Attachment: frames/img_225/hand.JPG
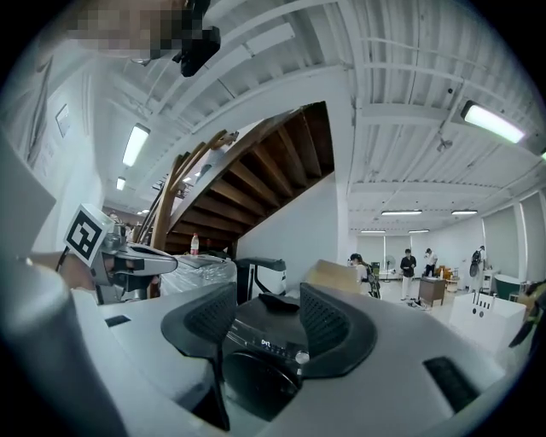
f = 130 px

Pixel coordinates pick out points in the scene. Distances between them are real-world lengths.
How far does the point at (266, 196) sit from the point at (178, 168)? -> roughly 1.25 metres
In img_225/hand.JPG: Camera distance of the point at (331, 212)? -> roughly 1.84 metres
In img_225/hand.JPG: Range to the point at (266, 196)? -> roughly 1.68 metres
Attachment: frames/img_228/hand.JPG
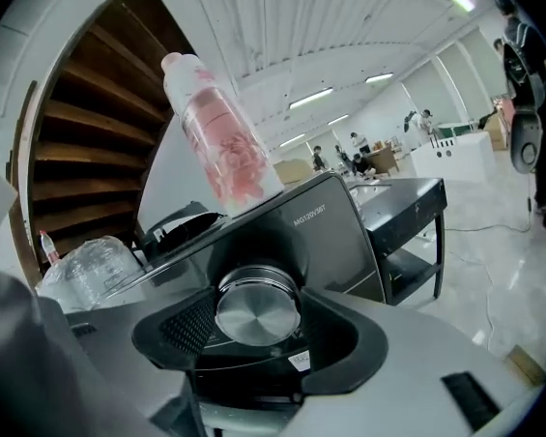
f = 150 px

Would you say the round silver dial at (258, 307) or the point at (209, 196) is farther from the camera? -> the point at (209, 196)
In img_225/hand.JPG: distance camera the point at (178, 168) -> roughly 1.42 metres
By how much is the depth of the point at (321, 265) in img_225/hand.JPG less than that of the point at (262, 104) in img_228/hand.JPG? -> 0.98 metres
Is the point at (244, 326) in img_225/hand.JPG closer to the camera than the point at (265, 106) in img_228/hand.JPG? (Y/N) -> Y
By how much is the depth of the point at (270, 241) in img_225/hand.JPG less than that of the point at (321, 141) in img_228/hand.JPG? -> 2.65 metres
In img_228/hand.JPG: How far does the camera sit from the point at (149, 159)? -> roughly 1.22 metres
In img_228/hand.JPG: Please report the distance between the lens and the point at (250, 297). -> roughly 0.08 metres
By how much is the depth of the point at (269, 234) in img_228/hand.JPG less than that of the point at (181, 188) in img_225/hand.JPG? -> 1.34 metres
